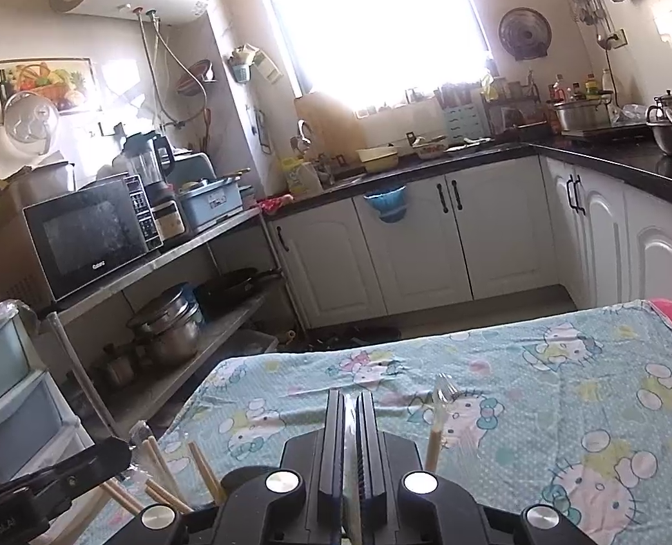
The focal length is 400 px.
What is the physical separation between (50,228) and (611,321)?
3.935ft

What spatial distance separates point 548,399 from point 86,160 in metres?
1.688

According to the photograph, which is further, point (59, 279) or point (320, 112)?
point (320, 112)

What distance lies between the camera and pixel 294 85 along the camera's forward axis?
216.6 cm

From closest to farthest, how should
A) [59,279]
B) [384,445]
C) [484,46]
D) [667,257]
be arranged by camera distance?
[384,445] < [667,257] < [59,279] < [484,46]

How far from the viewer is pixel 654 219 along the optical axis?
55.9 cm

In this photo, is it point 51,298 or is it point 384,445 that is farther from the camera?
point 51,298

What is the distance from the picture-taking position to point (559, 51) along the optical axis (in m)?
1.621

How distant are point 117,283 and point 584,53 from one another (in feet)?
7.702

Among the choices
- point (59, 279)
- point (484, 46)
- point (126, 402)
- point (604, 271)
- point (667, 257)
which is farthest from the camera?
point (484, 46)

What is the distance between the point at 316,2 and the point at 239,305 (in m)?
1.869

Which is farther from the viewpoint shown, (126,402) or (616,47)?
(616,47)

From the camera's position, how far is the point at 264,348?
5.009 feet

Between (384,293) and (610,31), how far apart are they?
5.601 ft

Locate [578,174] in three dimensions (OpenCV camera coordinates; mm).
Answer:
(714, -309, 991)

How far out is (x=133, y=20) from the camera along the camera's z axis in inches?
63.81

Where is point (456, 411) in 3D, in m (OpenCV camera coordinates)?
(0.137, 0.157, 0.416)

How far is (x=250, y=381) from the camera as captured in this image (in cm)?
63.1

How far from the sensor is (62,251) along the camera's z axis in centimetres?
85.6

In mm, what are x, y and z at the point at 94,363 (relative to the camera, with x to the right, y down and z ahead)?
(-857, 300, 1183)

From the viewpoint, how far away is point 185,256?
5.959 feet

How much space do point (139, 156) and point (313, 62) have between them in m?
1.364

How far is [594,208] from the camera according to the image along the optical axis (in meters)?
0.934
